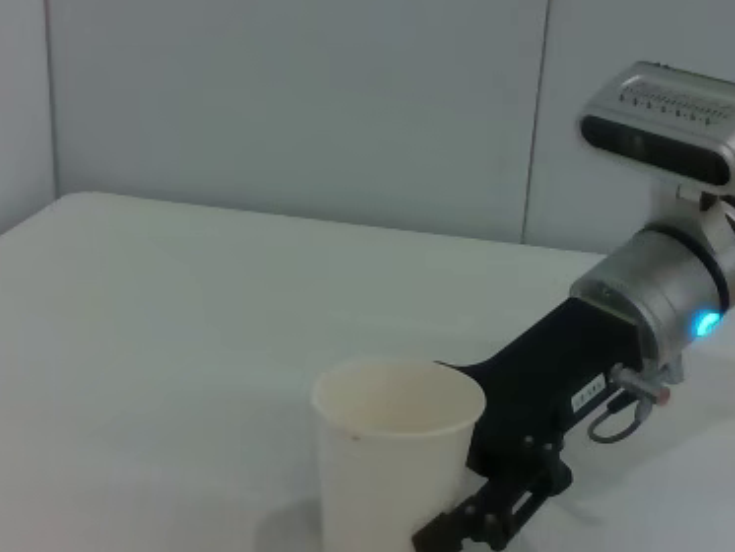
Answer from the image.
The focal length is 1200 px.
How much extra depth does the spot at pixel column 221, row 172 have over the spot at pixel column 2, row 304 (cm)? 19.9
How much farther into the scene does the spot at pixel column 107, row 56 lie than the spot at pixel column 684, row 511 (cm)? 34.3
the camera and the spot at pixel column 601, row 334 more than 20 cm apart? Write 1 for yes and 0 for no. 1
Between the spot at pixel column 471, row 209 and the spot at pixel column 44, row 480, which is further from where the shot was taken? spot at pixel column 471, row 209
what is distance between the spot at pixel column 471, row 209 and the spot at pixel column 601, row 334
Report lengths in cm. 39.6
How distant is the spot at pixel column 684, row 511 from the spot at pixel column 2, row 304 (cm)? 42.9
